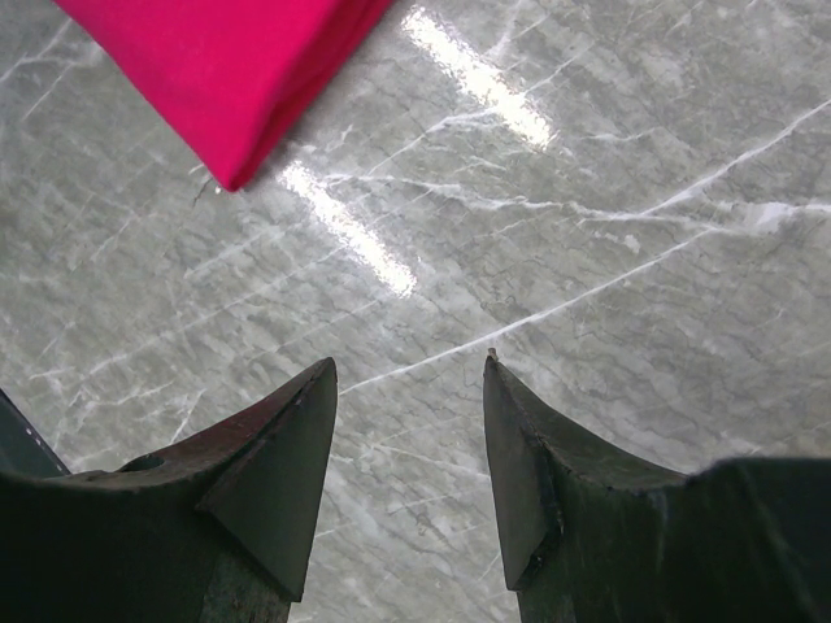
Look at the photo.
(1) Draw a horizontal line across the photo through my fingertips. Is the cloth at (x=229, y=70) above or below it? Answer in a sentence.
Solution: In the photo, the cloth at (x=229, y=70) is above the fingertips.
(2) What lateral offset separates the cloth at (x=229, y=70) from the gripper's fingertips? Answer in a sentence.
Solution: Taken left-right from the claw, the cloth at (x=229, y=70) is located 9.8cm left.
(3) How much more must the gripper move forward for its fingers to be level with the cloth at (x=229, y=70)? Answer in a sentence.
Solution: The axial distance from the jaws to the cloth at (x=229, y=70) is 18.0cm.
